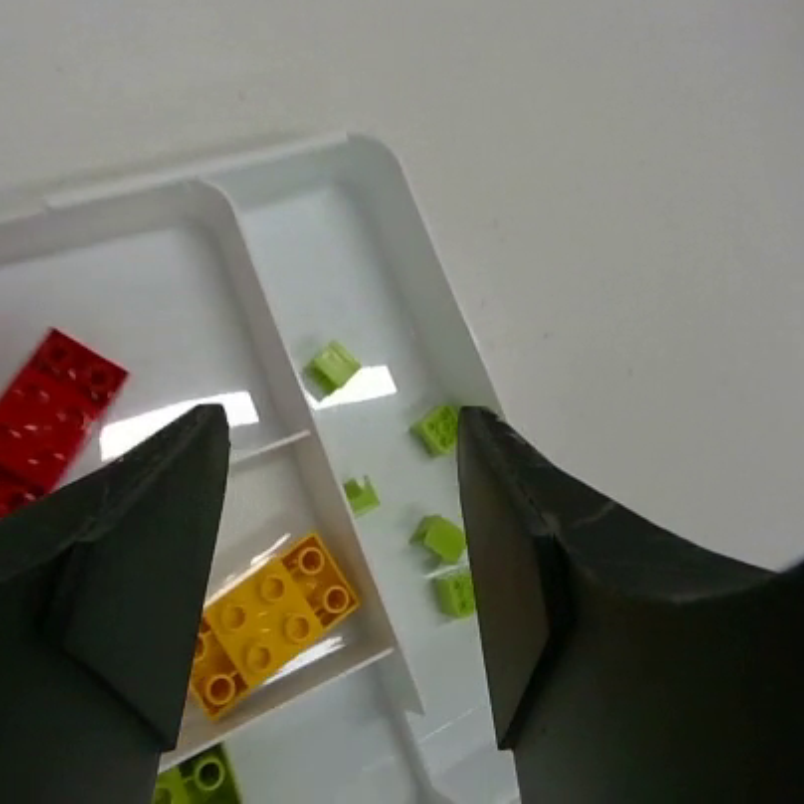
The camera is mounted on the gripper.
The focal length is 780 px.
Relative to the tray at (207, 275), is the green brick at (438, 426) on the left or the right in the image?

Right.

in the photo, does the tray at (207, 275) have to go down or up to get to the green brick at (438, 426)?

Down.

